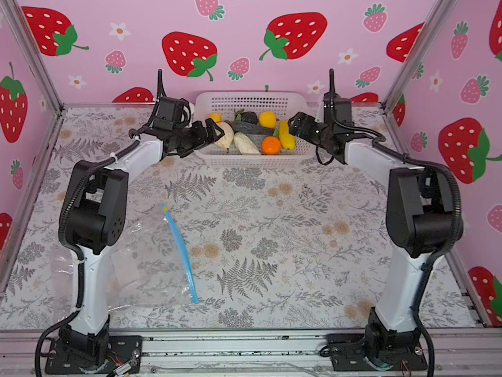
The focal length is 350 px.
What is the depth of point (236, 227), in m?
0.952
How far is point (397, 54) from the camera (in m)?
1.120
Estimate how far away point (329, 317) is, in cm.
80.8
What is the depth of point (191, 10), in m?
1.006
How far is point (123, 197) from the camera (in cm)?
58.7
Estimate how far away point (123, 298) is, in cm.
83.3
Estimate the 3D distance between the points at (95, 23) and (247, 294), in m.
0.855
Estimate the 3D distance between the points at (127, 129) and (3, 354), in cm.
67.8
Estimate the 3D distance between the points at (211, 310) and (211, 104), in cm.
61.0
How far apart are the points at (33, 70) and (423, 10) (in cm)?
119.5
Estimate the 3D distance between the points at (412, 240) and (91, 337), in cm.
58.1
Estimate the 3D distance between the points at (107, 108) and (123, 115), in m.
0.067
